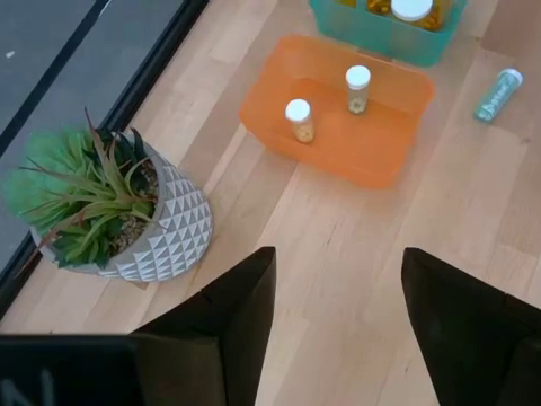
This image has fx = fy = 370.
Find the depth of point x=333, y=128. (in inches)
17.7 inches
Of point x=379, y=133 and point x=0, y=90, which one is farther from the camera?
point x=0, y=90
Which of point x=215, y=268 and point x=20, y=176 is at the greater distance from the camera?
point x=215, y=268
How far does point x=20, y=176 sit from point x=379, y=133 in inches?
14.3 inches
camera to point x=401, y=38 distance pls
(in inches)
16.6 inches
